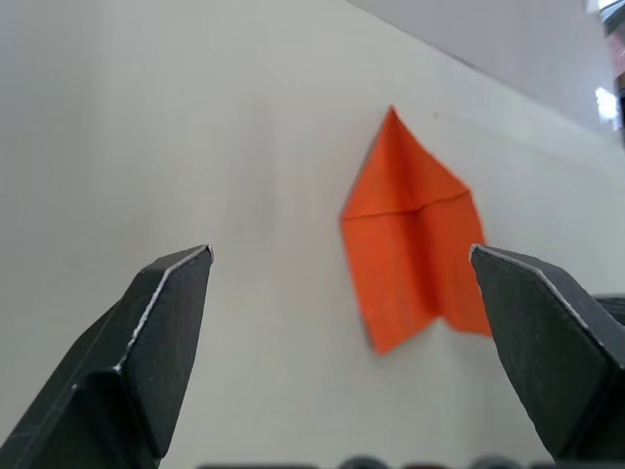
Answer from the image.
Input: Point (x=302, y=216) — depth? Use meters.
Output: Roughly 0.196m from the viewpoint.
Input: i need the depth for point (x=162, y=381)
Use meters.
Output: It's 0.069m away.
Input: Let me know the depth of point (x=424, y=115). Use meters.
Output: It's 0.277m away.
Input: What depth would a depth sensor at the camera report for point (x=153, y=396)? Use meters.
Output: Depth: 0.066m.
